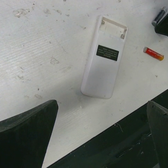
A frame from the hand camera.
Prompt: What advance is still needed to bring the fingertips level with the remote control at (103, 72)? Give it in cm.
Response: approx. 9.2 centimetres

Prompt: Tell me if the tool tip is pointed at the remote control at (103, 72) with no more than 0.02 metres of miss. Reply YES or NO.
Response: NO

